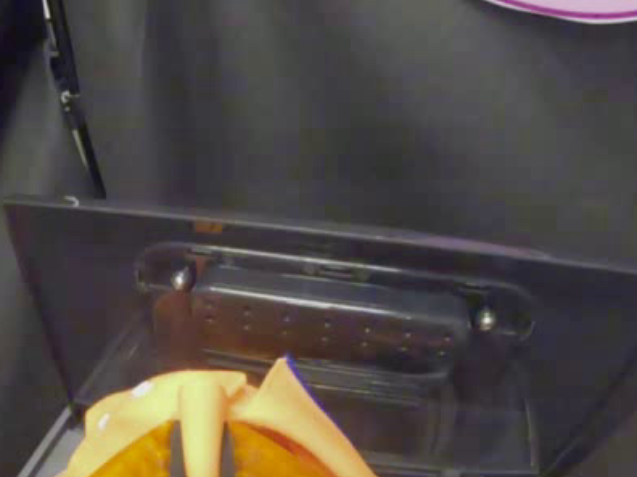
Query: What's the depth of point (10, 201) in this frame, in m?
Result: About 0.229 meters.
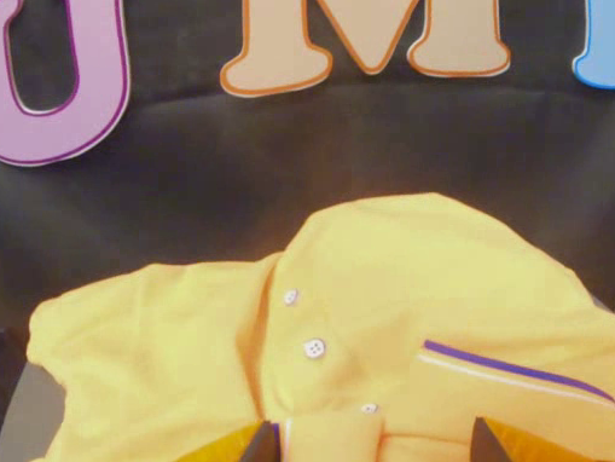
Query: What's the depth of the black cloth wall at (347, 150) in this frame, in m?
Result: About 0.455 meters.
